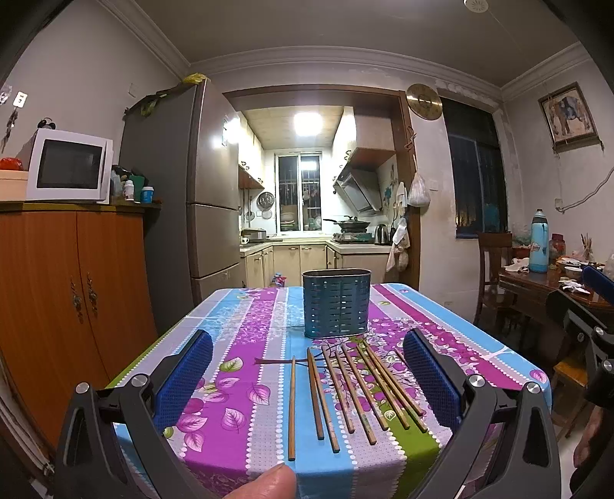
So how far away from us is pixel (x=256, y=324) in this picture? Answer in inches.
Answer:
~22.4 inches
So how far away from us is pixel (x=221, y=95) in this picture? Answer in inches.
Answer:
~41.7 inches
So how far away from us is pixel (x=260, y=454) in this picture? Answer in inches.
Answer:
~7.6 inches
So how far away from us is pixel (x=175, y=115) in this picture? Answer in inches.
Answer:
~35.9 inches
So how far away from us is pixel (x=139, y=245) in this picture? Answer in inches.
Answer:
~34.5 inches
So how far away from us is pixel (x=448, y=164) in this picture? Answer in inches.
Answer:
~60.8 inches
